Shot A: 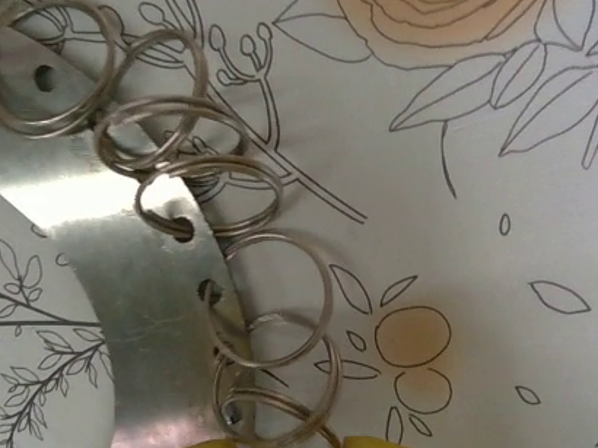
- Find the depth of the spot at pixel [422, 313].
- 9.6cm
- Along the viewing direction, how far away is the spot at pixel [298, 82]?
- 9.3cm
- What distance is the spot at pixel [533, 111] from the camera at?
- 8.8cm
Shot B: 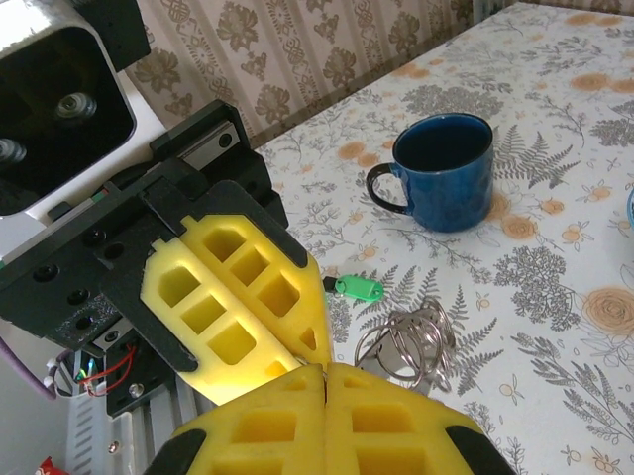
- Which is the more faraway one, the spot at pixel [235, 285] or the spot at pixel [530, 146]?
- The spot at pixel [530, 146]
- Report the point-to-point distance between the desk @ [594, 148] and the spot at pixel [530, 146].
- 6.0cm
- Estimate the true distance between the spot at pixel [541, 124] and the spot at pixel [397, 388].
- 47.5cm
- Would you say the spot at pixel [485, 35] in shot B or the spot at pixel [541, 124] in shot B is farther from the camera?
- The spot at pixel [485, 35] in shot B
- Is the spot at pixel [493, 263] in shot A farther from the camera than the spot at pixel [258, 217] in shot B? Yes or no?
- No
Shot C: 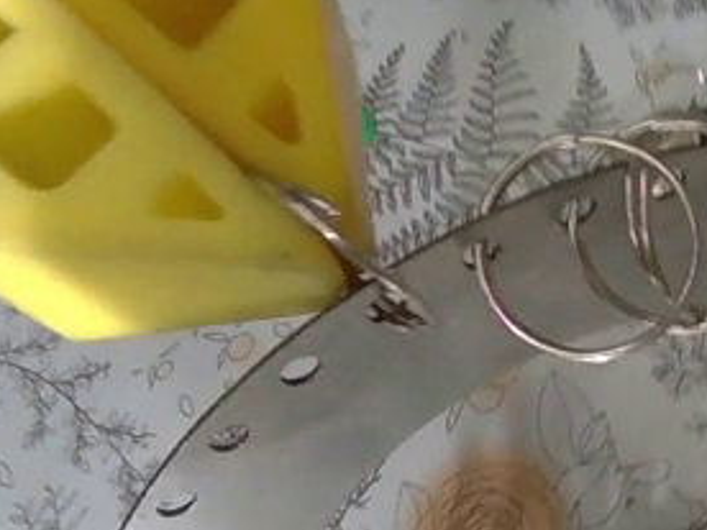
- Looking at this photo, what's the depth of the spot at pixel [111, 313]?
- 10.3cm
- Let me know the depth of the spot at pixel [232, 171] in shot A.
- 9.6cm
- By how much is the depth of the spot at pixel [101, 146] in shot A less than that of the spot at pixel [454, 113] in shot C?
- 20.8cm
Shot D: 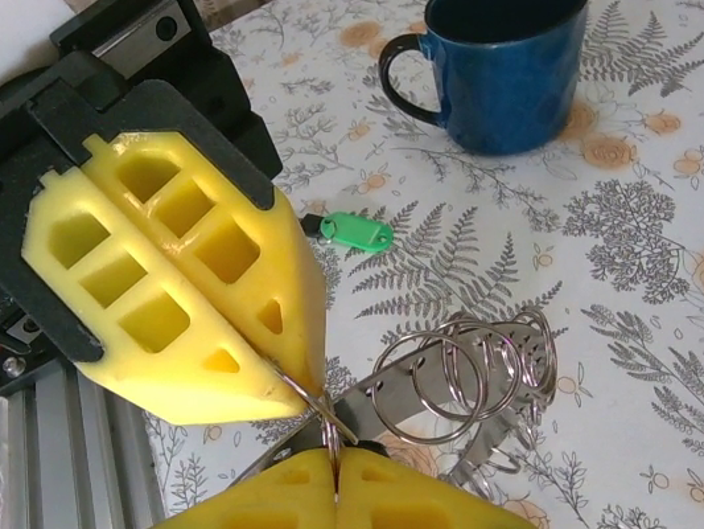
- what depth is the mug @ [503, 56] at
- 27.7cm
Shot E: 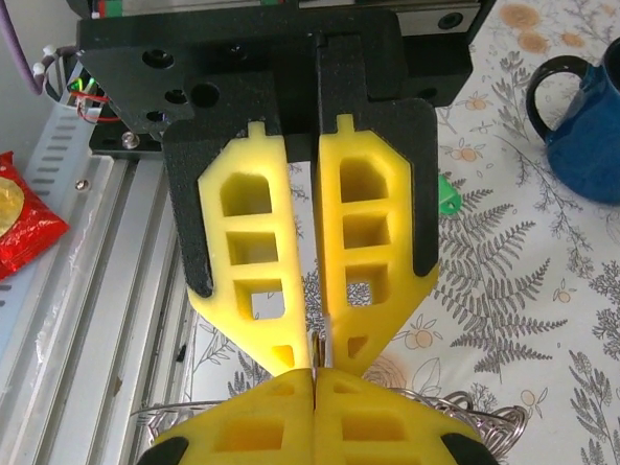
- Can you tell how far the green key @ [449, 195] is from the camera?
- 30.1cm
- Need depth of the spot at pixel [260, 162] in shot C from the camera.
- 9.6cm
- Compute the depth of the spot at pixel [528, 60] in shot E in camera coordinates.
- 37.7cm
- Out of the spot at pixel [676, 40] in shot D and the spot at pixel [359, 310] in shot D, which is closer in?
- The spot at pixel [359, 310] in shot D
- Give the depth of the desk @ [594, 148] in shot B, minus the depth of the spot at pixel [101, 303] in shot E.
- 13.0cm
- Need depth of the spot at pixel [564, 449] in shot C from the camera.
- 23.4cm
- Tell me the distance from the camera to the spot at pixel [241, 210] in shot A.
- 9.7cm
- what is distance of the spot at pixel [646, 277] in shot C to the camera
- 10.6cm
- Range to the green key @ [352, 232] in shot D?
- 32.8cm
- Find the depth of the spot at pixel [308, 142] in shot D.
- 40.2cm
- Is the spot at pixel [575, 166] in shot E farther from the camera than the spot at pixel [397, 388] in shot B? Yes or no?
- Yes
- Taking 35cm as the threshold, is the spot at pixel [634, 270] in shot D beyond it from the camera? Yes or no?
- No
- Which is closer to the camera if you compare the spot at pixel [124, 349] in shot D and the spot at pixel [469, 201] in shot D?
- The spot at pixel [124, 349] in shot D
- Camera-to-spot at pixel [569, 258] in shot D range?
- 28.6cm
